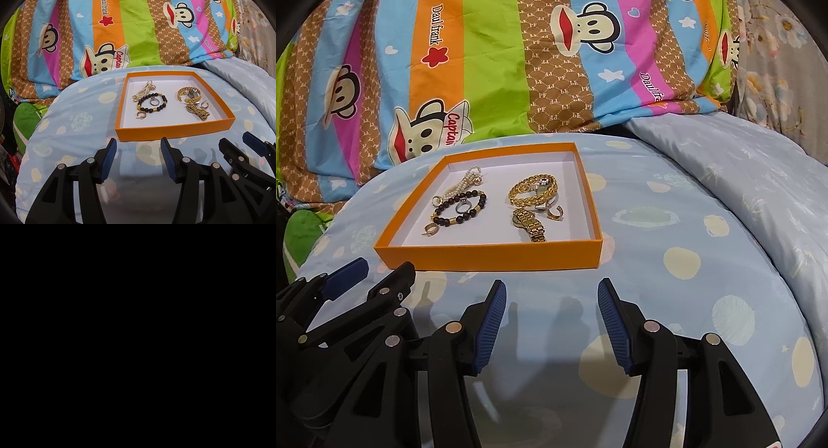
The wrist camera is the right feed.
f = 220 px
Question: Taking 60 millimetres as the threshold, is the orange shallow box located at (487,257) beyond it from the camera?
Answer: yep

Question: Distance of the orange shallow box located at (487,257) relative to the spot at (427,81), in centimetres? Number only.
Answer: 47

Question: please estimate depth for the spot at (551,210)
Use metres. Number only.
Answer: 0.23

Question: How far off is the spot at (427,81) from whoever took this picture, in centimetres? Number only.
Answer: 36

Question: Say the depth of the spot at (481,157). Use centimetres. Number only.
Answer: 32

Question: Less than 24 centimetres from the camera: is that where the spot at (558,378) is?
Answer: yep

